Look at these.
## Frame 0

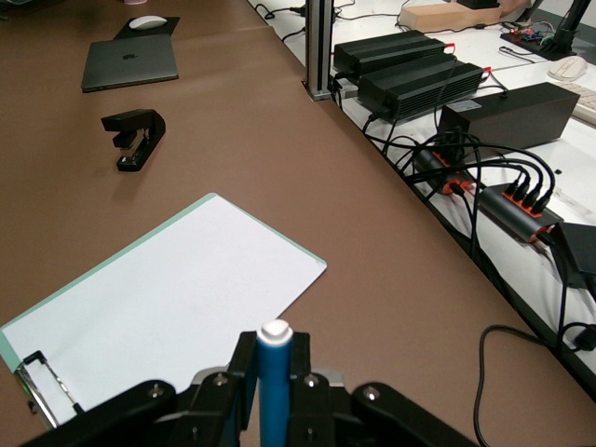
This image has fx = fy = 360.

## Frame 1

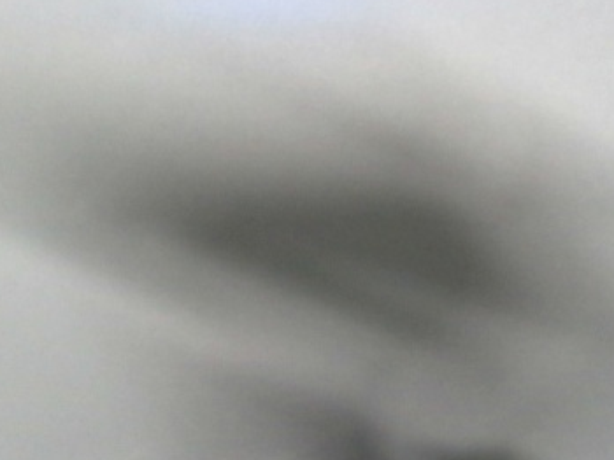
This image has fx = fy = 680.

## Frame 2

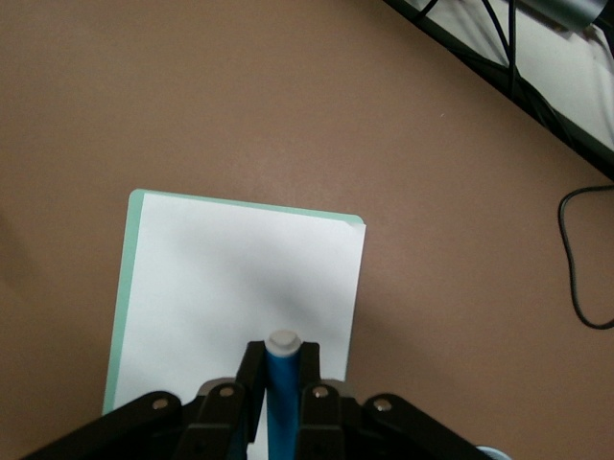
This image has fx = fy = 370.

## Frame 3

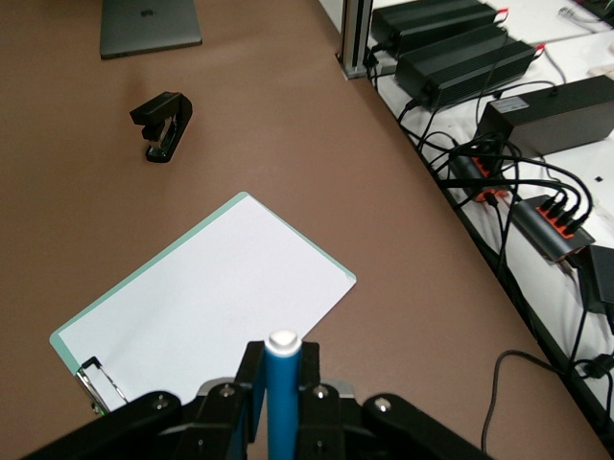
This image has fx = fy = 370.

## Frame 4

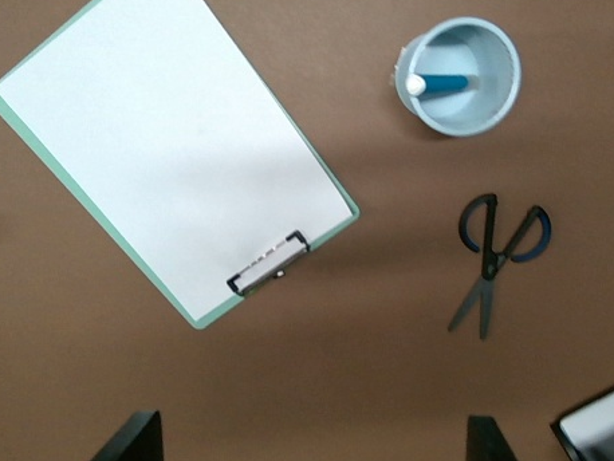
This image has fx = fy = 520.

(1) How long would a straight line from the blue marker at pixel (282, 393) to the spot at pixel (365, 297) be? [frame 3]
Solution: Around 32.2 centimeters, point to point.
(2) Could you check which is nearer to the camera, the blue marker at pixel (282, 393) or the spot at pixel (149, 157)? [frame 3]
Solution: The blue marker at pixel (282, 393) is nearer.
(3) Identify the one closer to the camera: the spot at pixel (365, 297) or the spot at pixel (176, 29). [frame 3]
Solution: Going with the spot at pixel (365, 297).
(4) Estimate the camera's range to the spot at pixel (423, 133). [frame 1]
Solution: Roughly 14.1 centimeters from the viewpoint.
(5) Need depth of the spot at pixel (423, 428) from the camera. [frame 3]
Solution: The spot at pixel (423, 428) sits about 9.9 centimeters away.
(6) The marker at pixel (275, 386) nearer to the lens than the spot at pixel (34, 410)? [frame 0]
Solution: yes
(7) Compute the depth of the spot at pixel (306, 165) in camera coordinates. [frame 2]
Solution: Maybe 34.8 centimeters.
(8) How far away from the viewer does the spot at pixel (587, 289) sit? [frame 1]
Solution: Somewhere near 14.2 centimeters.
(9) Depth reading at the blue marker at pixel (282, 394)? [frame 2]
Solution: It's about 14.8 centimeters away.
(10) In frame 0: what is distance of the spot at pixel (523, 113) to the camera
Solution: It's about 58.2 centimeters away.
